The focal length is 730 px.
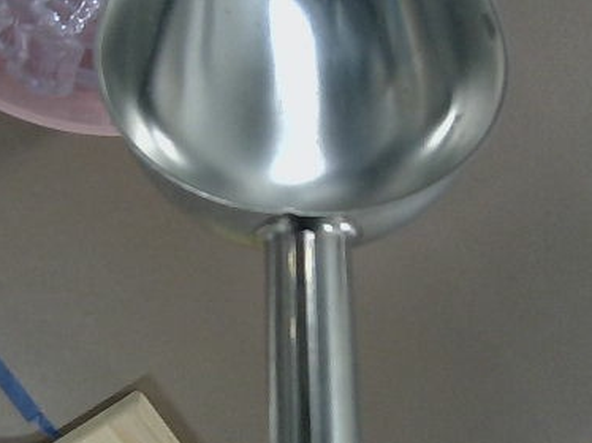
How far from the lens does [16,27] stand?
298 mm

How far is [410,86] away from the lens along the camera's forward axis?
0.474 ft

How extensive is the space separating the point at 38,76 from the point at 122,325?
151mm

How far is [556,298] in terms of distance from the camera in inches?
16.48

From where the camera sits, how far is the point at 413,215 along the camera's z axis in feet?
0.493

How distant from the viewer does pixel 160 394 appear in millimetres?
404

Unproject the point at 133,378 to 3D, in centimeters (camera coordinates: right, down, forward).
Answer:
(-9.0, 8.7, 40.0)

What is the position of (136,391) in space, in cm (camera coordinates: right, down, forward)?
(-8.8, 9.4, 39.9)

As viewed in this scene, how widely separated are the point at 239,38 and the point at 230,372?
28.9cm

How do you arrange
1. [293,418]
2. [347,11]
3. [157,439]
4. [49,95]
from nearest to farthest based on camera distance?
[293,418] → [347,11] → [49,95] → [157,439]

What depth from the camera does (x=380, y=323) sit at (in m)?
0.410

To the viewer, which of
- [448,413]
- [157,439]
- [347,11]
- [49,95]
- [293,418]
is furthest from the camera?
[448,413]

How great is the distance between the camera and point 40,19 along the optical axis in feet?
0.982

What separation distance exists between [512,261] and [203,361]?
17.9 cm

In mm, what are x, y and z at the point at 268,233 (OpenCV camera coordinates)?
(-5, 2, 135)

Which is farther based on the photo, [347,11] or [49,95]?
[49,95]

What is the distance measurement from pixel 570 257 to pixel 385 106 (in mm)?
305

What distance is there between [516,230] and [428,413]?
0.116 m

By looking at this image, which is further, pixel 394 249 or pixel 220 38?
pixel 394 249

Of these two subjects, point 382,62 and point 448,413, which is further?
point 448,413

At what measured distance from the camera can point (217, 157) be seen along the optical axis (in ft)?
0.473

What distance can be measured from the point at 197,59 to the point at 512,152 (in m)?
0.286

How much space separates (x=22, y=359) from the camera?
0.390m
